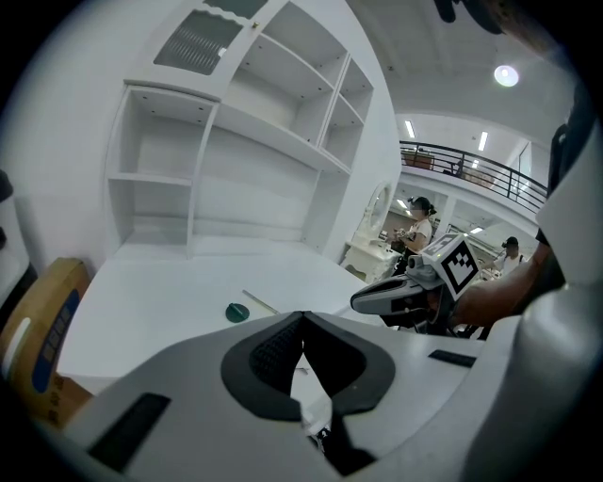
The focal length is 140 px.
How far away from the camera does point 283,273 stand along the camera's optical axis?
54.3 centimetres

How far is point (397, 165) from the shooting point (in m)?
1.653

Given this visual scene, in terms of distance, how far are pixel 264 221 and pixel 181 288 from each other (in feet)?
1.876

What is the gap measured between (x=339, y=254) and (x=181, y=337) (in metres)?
1.518

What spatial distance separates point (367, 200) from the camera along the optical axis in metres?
1.471

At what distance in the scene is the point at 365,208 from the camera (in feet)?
4.918

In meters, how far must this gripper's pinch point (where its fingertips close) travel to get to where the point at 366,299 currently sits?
0.122

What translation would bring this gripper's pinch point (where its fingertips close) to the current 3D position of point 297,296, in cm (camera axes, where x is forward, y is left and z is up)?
(32.7, 1.8, -11.7)

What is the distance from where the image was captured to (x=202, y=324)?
23.8 centimetres

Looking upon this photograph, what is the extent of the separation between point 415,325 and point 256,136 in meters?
0.794

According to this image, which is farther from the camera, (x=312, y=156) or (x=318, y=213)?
(x=318, y=213)

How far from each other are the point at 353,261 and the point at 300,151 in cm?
124.2

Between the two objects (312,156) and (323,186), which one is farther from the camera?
(323,186)

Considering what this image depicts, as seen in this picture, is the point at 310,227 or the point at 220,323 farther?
the point at 310,227

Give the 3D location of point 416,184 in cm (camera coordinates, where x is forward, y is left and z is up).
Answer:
(294.6, -302.0, 150.0)

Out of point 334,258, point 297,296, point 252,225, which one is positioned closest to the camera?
point 297,296

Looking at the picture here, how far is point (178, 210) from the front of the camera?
19.79 inches

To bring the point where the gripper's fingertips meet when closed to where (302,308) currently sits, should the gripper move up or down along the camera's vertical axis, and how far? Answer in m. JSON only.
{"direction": "down", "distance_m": 0.137}

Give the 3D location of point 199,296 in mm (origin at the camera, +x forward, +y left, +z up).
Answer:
(302, 253, -134)

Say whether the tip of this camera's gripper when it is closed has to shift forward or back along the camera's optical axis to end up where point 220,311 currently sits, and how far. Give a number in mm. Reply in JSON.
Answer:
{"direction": "forward", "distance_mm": 179}

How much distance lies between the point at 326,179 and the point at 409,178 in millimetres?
3739

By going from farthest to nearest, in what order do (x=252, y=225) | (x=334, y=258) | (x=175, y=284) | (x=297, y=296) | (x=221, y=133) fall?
1. (x=334, y=258)
2. (x=252, y=225)
3. (x=221, y=133)
4. (x=297, y=296)
5. (x=175, y=284)

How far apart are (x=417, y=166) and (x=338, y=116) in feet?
13.395

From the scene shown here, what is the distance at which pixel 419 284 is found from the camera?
16.5cm

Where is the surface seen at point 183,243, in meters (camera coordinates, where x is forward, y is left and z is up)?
(0.479, 0.470, -0.003)

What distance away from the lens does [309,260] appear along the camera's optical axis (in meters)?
0.747

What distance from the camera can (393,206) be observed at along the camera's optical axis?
4.534m
